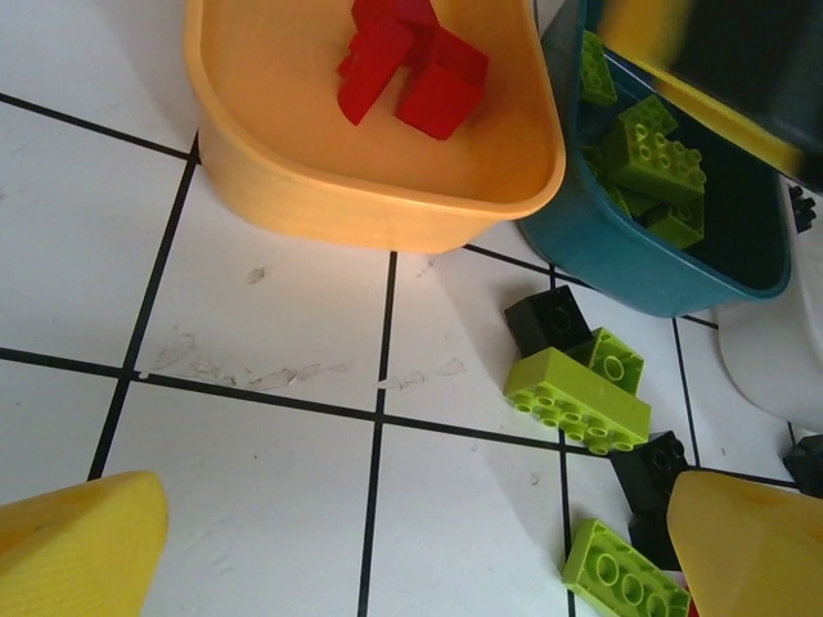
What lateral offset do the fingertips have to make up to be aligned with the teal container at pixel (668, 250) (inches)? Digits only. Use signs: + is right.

4.8

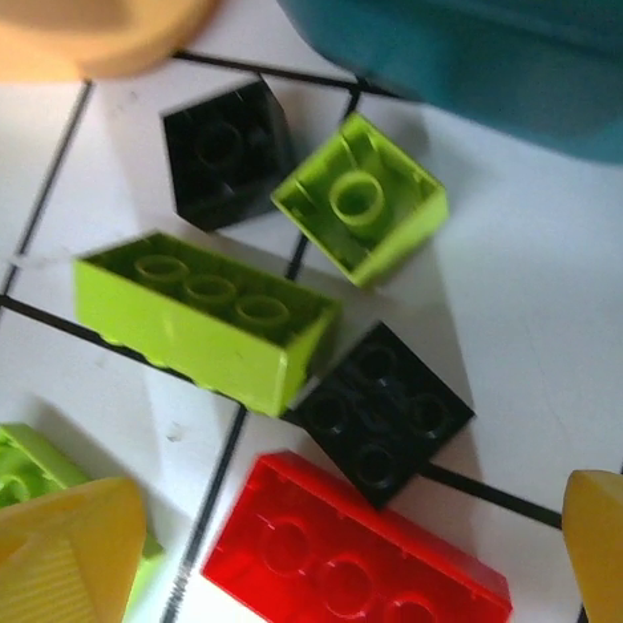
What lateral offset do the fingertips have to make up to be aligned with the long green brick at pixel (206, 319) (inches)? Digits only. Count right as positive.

-1.3

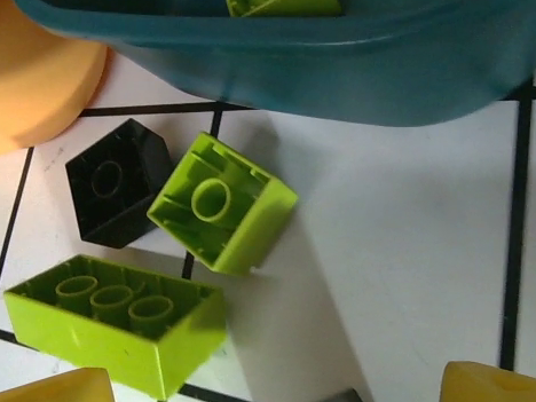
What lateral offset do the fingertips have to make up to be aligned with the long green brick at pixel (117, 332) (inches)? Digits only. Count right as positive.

-1.6

